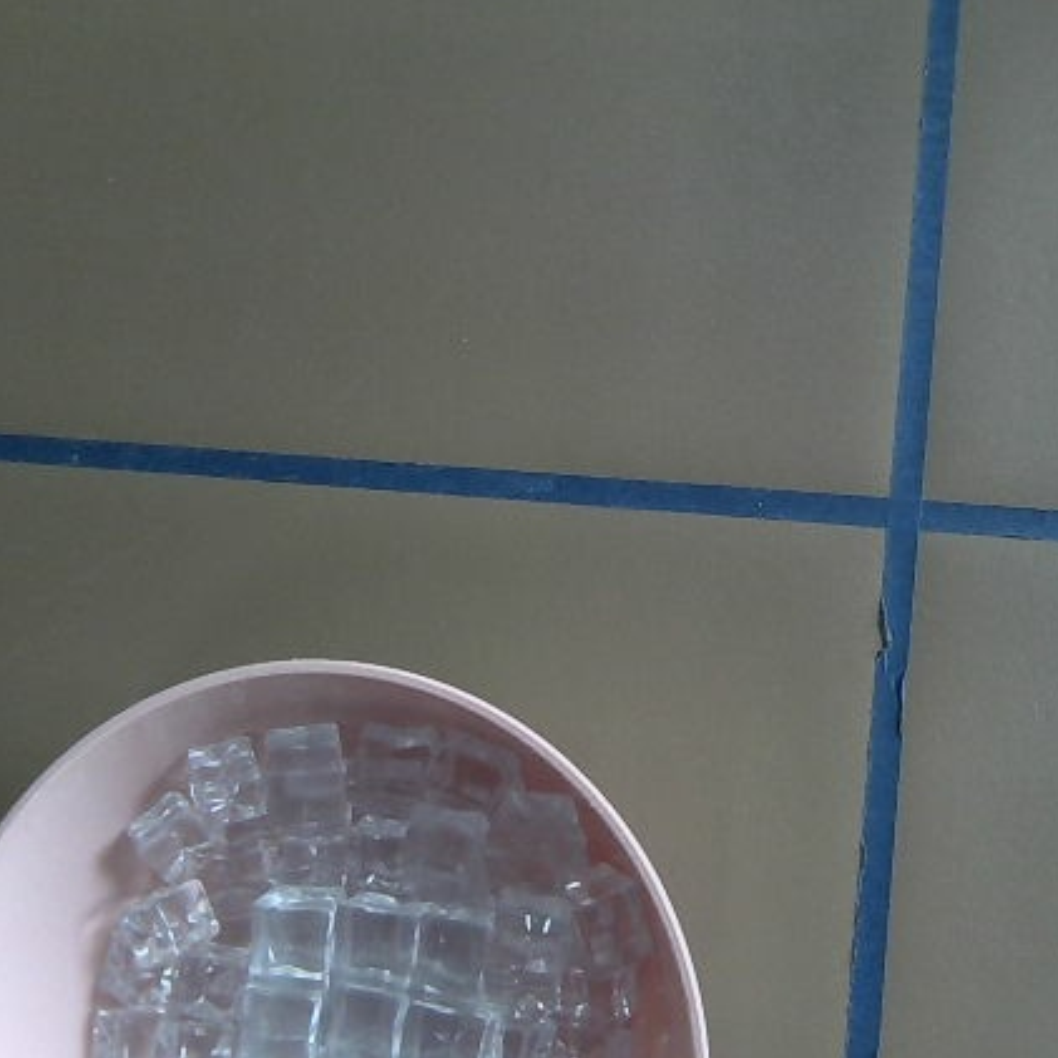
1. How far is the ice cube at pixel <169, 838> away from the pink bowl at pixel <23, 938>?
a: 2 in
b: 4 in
a: 2 in
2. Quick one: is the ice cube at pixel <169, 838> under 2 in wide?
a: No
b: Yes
b: Yes
